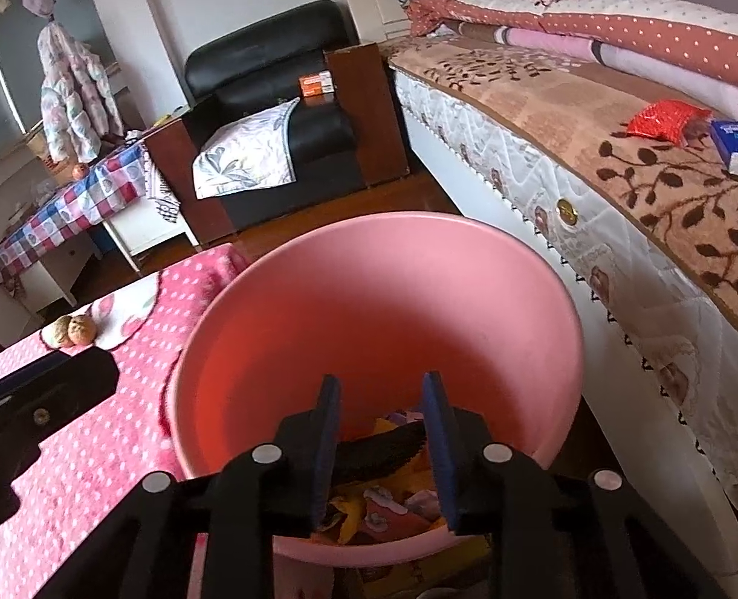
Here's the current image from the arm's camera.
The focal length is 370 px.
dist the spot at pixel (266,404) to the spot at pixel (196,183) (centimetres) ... 121
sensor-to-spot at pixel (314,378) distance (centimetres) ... 30
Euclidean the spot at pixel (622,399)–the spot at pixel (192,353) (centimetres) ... 50
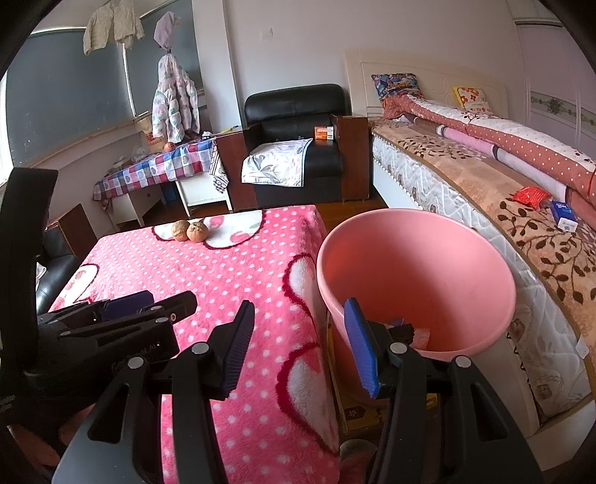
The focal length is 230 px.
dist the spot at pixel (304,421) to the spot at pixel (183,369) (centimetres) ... 12
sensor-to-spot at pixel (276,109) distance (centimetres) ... 155
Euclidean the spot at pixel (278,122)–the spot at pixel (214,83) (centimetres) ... 72
